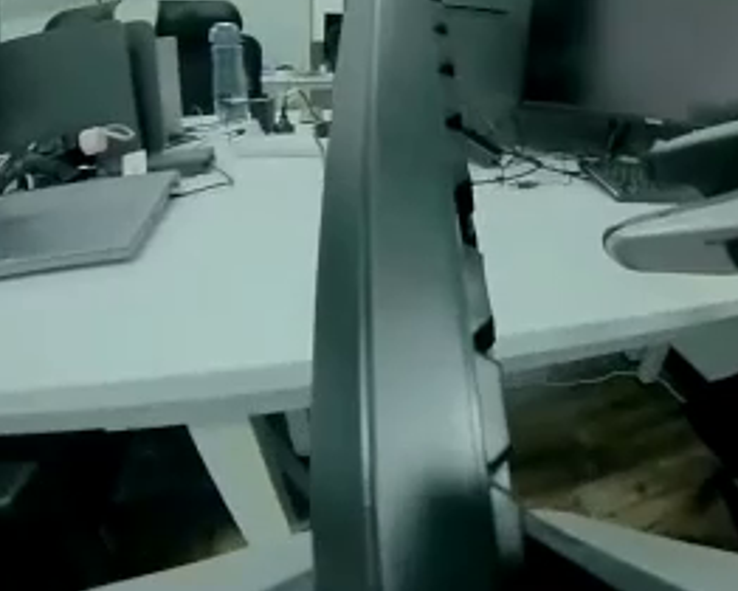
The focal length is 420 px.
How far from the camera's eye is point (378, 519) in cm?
6.6

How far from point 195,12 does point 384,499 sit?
6.261 ft

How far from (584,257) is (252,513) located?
439 millimetres

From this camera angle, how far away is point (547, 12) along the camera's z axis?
0.596 m

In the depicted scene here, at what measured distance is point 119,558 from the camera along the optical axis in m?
0.869

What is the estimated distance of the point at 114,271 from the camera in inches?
15.69

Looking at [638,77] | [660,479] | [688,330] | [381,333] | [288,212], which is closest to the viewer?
[381,333]

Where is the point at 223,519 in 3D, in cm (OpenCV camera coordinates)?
(-37.0, 53.4, 97.2)

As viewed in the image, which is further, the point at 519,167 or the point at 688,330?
the point at 519,167

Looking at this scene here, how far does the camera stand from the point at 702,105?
0.685 meters

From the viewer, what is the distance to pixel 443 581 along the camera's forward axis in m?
0.061

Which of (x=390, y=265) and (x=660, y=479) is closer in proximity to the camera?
(x=390, y=265)

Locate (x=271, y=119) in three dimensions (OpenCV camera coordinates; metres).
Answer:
(-0.193, -0.334, 0.798)

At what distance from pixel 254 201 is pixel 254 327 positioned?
0.289m

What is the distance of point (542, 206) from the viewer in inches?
21.30

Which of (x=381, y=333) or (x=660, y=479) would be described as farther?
(x=660, y=479)

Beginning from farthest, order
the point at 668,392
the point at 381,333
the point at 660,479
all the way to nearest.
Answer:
the point at 668,392 → the point at 660,479 → the point at 381,333

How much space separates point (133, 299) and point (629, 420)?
4.417 ft

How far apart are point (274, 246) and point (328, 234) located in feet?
1.144

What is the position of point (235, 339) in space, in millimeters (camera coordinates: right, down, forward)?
(-95, 30, 304)

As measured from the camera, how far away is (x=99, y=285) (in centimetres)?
37.7

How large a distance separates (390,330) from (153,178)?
0.607 m

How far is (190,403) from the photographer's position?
300mm
